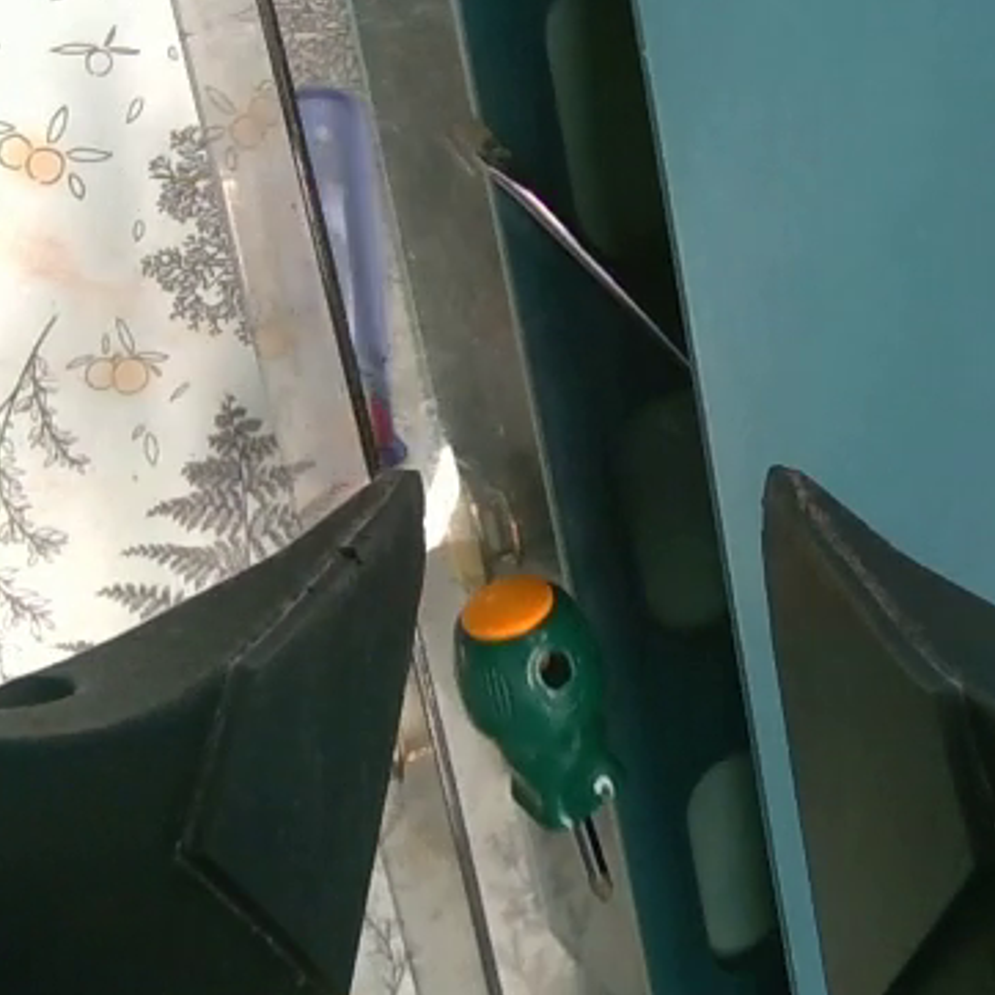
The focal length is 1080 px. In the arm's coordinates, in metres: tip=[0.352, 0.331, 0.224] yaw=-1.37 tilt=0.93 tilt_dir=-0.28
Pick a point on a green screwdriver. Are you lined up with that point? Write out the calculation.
Green screwdriver: pixel (526, 644)
Going straight down, the gripper lands at: (250, 376)
Offset right in the picture ≈ 0.029 m
Offset up in the picture ≈ -0.049 m
Picture right, in the arm's axes = (cos(yaw), sin(yaw)) = (cos(-1.37), sin(-1.37)) = (0.199, -0.980)
Picture up, in the arm's axes = (-sin(yaw), cos(yaw)) = (0.980, 0.199)
Move = offset right · picture right + offset up · picture up = 0.029 · (0.199, -0.980) + (-0.049) · (0.980, 0.199) = (-0.042, -0.038) m
Goal = tip + move = (0.352, 0.331) + (-0.042, -0.038) = (0.310, 0.293) m
Distance to move = √((-0.042)² + (-0.038)²) = 0.057 m
Lined up (within 0.02 m)? 0.057 ≥ 0.02, so no
